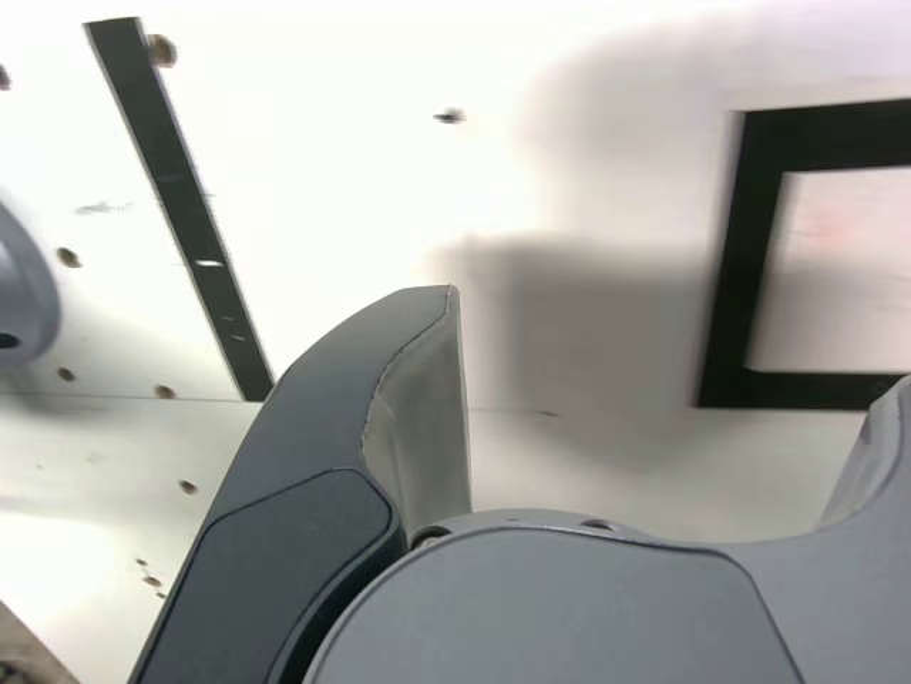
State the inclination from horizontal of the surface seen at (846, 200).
About 0°.
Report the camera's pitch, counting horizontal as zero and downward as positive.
About 54°.
